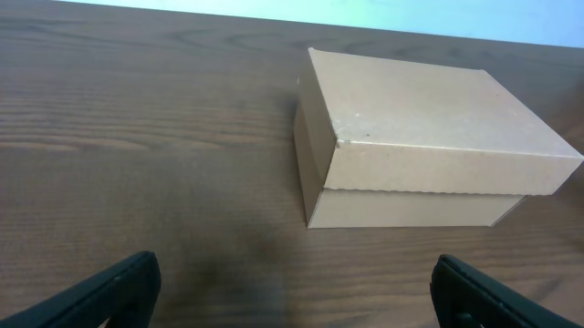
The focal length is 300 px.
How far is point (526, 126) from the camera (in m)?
0.239
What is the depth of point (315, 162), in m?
0.229
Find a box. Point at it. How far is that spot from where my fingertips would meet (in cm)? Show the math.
Where the fingertips would meet: at (291, 269), depth ≈ 9.5 cm
Box: at (426, 151), depth ≈ 19.6 cm
Forward = object depth − fingertip depth = 19.6 − 9.5 = 10.1 cm
Right of the fingertips ≈ 8.9 cm
Down from the fingertips ≈ -4.2 cm
Total distance = √(forward² + right² + down²) = √(10.1² + 8.9² + (-4.2)²) = 14.1 cm
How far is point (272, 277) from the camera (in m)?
0.226
